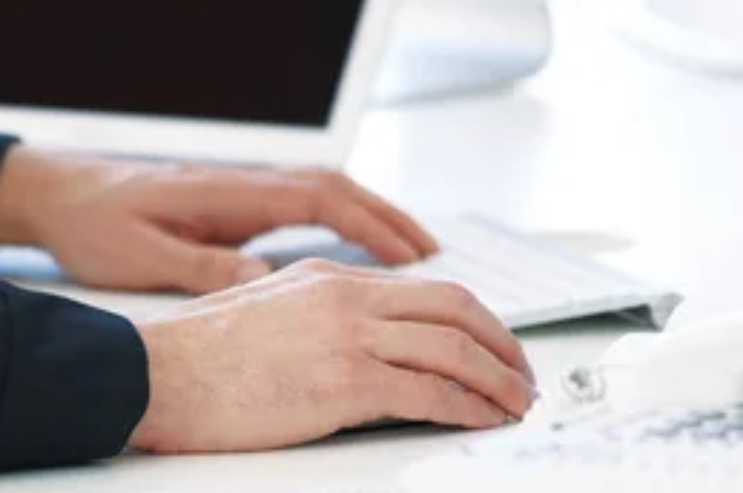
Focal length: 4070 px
Query: What distance separates the keyboard at (514, 273) from the camera?
Result: The depth is 4.7 feet.
